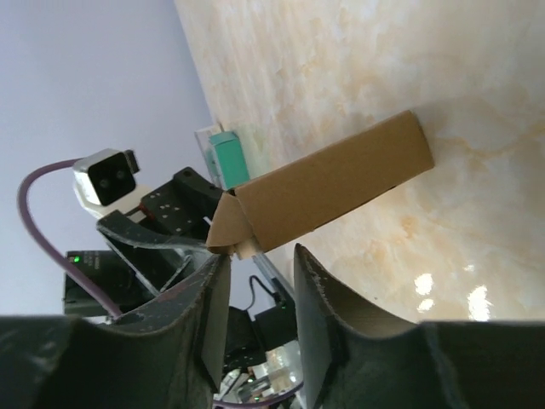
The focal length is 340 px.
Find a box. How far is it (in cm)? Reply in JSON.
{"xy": [273, 209], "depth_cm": 12.9}
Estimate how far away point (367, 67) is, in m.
0.159
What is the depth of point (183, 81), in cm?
70.7
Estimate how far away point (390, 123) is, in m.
0.139
